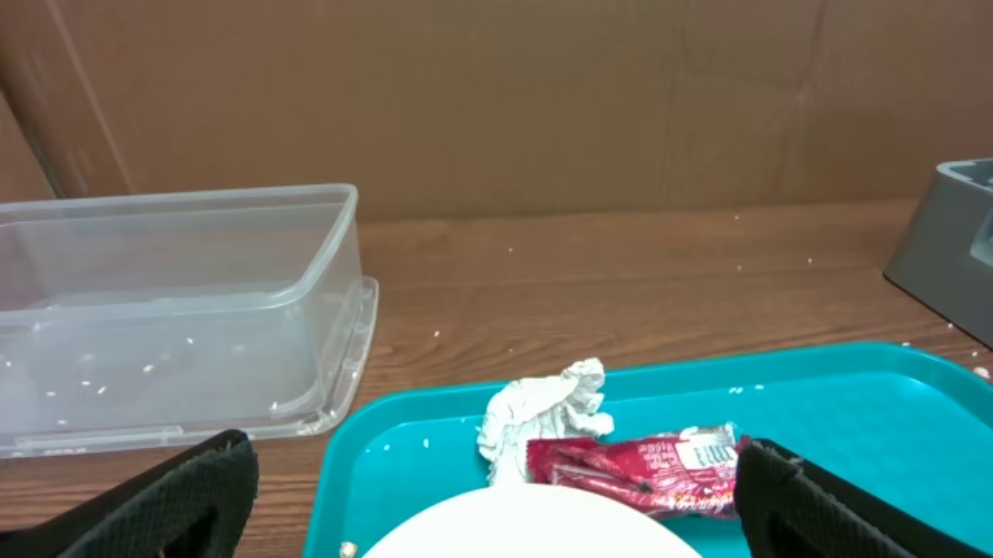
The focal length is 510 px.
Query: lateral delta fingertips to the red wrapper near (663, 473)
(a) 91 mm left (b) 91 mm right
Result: b
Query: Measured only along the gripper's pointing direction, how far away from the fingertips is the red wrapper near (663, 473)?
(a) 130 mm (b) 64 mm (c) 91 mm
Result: a
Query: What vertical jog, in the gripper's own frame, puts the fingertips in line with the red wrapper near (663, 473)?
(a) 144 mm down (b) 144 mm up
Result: a
